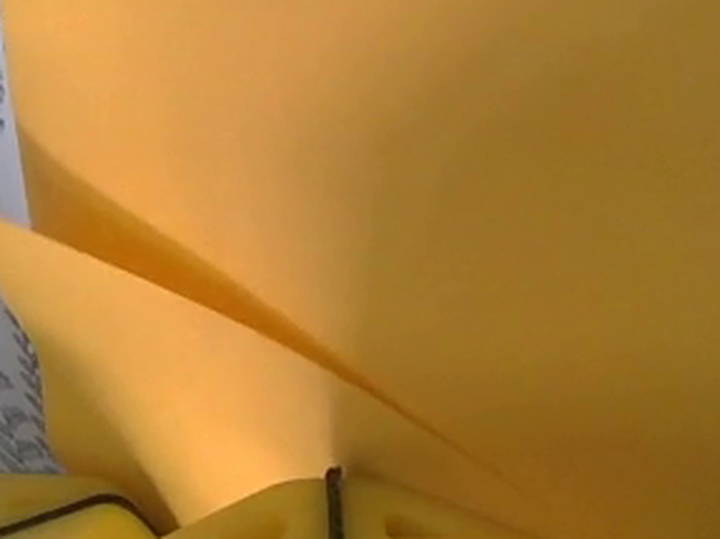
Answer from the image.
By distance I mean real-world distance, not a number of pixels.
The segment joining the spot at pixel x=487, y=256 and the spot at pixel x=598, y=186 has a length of 12 millimetres.
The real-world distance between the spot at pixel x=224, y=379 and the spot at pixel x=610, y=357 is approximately 47 millimetres.
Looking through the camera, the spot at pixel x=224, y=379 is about 103 millimetres away.
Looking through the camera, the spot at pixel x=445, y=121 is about 68 millimetres away.
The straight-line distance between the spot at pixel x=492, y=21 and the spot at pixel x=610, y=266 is 17 millimetres.
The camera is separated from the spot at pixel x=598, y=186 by 61 millimetres.
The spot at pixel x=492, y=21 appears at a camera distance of 62 millimetres.
